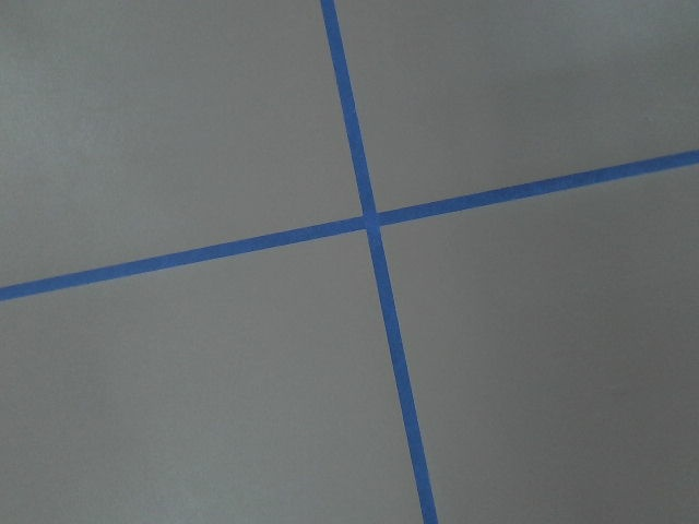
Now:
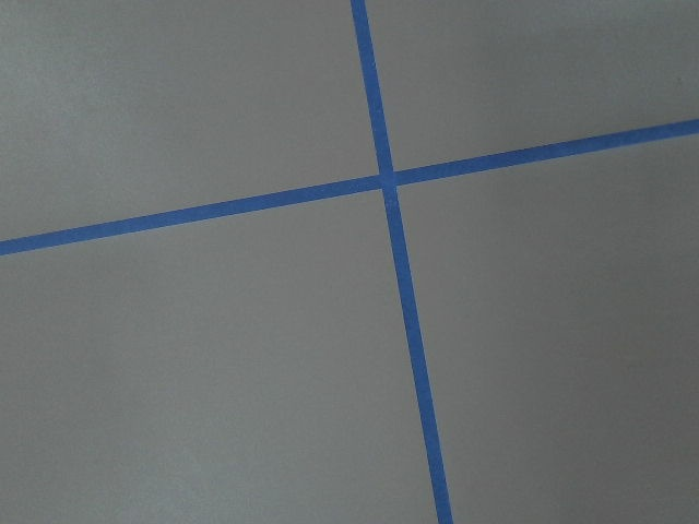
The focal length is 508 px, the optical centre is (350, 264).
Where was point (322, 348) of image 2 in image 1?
[312, 384]
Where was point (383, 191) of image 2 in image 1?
[367, 231]
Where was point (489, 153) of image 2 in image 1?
[467, 193]
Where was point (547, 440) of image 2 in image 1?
[533, 469]
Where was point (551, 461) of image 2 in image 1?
[536, 489]
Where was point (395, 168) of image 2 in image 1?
[378, 210]
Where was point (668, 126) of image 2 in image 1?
[638, 163]
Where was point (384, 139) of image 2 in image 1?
[367, 182]
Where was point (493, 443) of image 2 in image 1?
[480, 474]
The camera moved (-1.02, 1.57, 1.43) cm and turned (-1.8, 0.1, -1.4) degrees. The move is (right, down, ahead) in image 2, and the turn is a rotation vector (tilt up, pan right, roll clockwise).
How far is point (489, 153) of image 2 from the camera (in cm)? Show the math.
In image 1: (467, 193)
Lens distortion: small
Corrected for the turn = (467, 193) rotated by (1.8, -0.1, 1.4) degrees = (469, 180)
Disparity in y = 180 - 153 = 27 px
Pixels from centre = 180 - 264 = -84 px
Depth = (focal length · move down - pixels from centre · move ahead) / disparity = (508 · 1.57 - (-84) · 1.43) / 27 = (797.56 - (-120.12)) / 27 = 917.68 / 27 = 34.0 cm
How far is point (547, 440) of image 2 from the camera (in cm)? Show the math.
In image 1: (533, 469)
Lens distortion: small
Corrected for the turn = (533, 469) rotated by (1.8, -0.1, 1.4) degrees = (525, 455)
Disparity in x = 525 - 547 = -22 px
Pixels from centre = 525 - 350 = 175 px
Depth = (focal length · move right - pixels from centre · move ahead) / disparity = (508 · (-1.02) - 175 · 1.43) / (-22) = (-518.16 - 250.25) / (-22) = -768.41 / (-22) = 34.9 cm
